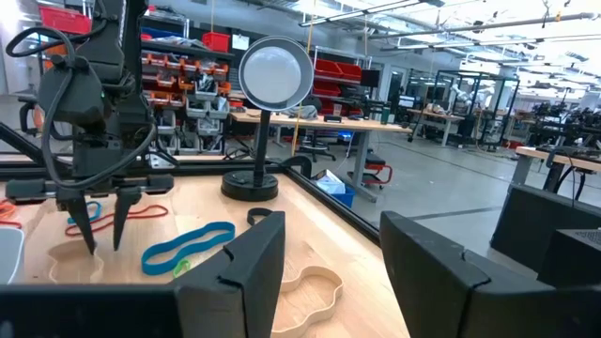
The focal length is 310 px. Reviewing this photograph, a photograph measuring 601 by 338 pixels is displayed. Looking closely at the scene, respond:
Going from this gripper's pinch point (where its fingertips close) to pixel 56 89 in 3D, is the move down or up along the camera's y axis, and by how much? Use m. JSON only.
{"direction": "up", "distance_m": 0.108}

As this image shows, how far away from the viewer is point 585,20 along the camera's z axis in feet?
14.867

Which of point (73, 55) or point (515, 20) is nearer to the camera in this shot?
point (73, 55)

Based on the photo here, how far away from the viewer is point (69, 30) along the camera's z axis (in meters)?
2.042

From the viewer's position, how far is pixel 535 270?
2.032 metres

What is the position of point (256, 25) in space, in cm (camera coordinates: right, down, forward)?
(-73.1, -234.4, 494.1)

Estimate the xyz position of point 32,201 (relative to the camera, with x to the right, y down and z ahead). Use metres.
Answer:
(-0.342, 0.039, 0.385)

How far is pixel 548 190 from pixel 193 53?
268.5 centimetres

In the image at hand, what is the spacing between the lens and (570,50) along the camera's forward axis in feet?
16.035

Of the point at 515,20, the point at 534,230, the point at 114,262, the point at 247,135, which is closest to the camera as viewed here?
the point at 114,262

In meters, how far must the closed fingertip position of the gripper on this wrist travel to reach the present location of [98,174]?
0.350

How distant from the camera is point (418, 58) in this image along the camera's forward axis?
211.26 inches

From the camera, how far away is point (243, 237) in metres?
0.083

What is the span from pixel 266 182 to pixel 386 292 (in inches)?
14.03

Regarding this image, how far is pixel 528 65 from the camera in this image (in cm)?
510.6

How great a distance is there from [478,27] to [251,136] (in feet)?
14.166

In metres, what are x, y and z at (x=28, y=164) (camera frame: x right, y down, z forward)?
(-0.558, -0.011, 0.619)

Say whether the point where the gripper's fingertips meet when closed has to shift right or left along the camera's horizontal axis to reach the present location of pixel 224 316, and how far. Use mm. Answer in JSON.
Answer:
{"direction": "left", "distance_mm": 23}

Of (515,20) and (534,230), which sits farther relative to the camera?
(515,20)

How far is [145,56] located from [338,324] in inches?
86.28

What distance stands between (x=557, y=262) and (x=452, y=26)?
487.3 cm

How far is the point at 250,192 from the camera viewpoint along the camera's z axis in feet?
2.048

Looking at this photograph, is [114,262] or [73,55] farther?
[114,262]

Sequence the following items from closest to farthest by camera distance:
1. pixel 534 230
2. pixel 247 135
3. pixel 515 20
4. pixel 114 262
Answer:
pixel 114 262 → pixel 534 230 → pixel 247 135 → pixel 515 20

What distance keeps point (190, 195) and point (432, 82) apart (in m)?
5.653

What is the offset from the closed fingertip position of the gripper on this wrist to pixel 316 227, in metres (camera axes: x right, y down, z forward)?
(0.016, 0.084, 0.438)

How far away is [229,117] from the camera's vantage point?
2318mm
